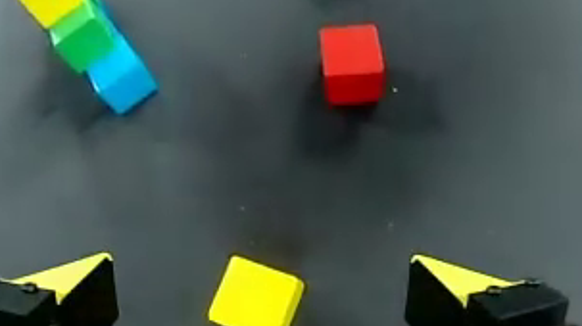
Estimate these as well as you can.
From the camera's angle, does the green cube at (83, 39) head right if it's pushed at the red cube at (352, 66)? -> Yes
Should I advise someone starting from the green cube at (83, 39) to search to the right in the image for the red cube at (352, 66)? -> Yes
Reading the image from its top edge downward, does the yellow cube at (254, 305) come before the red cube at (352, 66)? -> No
